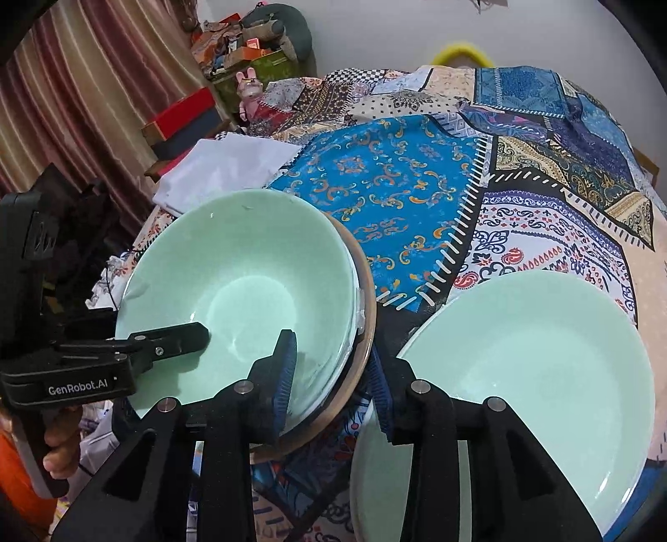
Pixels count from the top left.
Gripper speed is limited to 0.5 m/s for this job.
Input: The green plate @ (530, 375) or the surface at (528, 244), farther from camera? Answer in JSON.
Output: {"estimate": "surface at (528, 244)"}
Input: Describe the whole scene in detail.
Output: Pale green dishes rest on a colourful patchwork cloth, with a stack on the left and a wide one on the right. Black gripper jaws reach in from the bottom, and another black gripper marked GenrobotAI is held by a hand on the left. Behind them are a striped curtain, a folded white cloth, a small pink rabbit-like figure and a plain pale wall.
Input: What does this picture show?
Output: Two black grippers are positioned around pale green dishes on a patterned patchwork cloth.
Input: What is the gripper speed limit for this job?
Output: 0.5 m/s
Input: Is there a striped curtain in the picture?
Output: Yes, there is.
